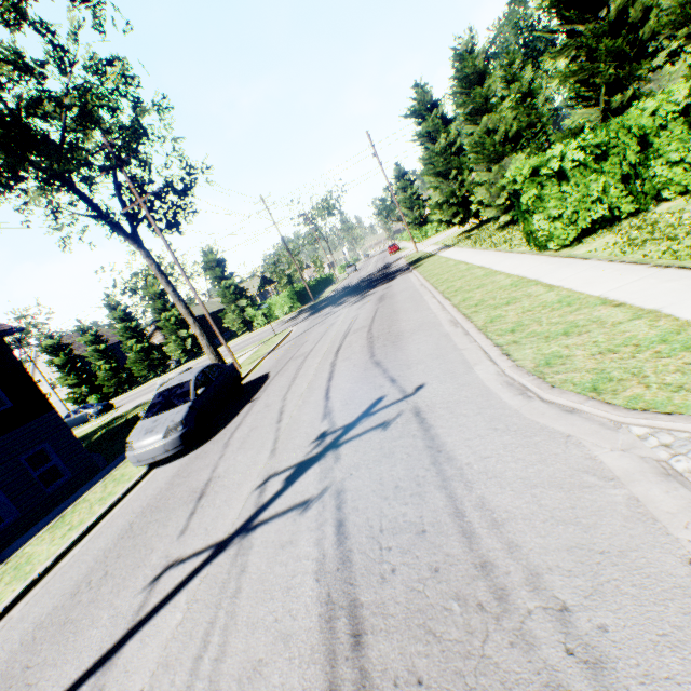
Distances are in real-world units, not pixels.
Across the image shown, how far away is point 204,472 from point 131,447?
3175 millimetres

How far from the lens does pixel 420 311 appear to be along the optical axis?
11609 mm

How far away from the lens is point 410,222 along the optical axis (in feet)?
181

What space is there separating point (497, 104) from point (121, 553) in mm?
23126

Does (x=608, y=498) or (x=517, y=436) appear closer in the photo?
(x=608, y=498)

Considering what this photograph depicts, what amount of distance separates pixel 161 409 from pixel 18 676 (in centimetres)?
625

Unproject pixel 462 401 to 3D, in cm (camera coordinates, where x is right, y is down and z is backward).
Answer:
(175, 83, -516)

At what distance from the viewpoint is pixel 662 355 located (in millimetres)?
3867

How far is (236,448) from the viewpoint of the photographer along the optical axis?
25.2 ft

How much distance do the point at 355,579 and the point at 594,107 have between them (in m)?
21.4

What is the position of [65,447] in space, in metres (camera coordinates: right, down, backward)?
(-11.05, 4.02, -13.62)

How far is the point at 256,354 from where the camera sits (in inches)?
786

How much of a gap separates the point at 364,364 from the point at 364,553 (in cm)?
588

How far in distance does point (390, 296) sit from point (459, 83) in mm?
12084

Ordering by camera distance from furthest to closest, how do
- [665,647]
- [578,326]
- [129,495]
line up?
[129,495] → [578,326] → [665,647]

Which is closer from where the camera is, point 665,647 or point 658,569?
point 665,647

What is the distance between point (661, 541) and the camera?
7.59ft

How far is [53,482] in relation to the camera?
49.1ft

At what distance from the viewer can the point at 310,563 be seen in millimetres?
3570

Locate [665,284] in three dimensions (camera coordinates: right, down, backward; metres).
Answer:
(4.94, -0.94, -5.34)

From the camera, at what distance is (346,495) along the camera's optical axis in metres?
4.35

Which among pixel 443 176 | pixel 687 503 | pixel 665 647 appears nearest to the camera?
pixel 665 647
